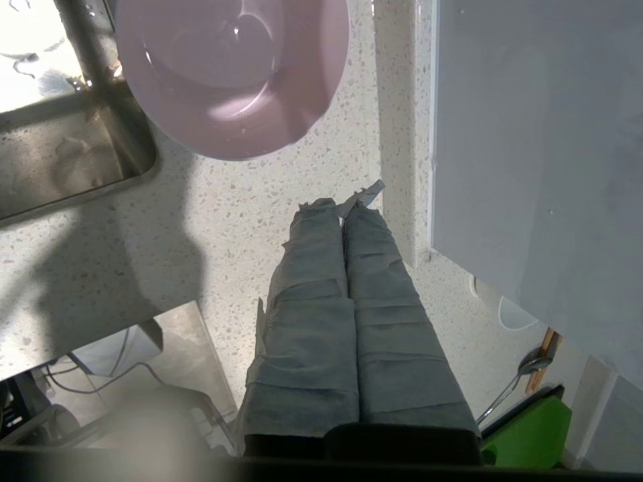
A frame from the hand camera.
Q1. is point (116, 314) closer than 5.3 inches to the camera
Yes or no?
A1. No

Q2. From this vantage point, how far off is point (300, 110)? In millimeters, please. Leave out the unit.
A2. 259

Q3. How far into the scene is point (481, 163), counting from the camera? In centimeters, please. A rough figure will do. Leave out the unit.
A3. 28

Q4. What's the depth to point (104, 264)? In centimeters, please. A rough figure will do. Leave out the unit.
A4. 28

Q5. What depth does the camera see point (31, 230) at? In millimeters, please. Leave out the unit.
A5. 245

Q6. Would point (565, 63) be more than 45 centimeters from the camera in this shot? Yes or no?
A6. No

